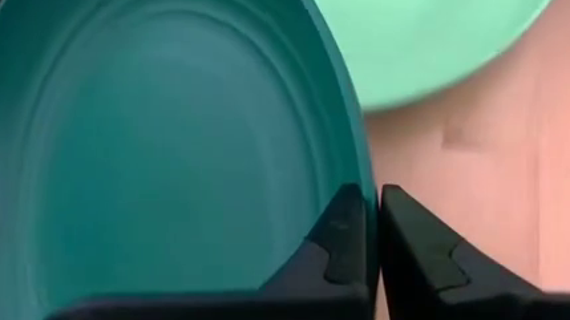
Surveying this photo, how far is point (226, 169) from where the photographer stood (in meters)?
0.148

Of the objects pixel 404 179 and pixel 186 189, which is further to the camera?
pixel 404 179

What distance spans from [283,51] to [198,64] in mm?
35

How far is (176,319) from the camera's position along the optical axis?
36mm

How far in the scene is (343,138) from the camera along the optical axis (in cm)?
12.1

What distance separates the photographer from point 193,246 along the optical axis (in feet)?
0.501

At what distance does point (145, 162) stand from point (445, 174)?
14.5cm

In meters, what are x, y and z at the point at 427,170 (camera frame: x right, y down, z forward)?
(0.075, 0.006, 0.221)

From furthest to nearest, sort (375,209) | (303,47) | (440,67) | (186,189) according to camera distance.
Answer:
(440,67) → (186,189) → (303,47) → (375,209)

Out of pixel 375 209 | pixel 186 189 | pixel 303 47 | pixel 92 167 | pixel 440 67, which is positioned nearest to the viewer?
pixel 375 209

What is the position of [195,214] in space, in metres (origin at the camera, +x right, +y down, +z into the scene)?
(-0.030, 0.019, 0.153)

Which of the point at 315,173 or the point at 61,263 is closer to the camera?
the point at 315,173

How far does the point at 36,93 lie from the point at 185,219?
0.100m

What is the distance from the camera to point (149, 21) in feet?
0.555

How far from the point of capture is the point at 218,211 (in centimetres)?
14.9

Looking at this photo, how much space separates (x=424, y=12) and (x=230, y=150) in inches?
5.69

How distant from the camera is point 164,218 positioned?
0.160 meters

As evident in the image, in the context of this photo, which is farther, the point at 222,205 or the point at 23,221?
the point at 23,221

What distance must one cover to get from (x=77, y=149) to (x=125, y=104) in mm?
33

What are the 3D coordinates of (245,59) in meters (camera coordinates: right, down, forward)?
(-0.013, -0.034, 0.147)

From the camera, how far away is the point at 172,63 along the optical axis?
162mm

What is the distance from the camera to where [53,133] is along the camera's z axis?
0.643 feet

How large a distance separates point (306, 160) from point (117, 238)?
84mm
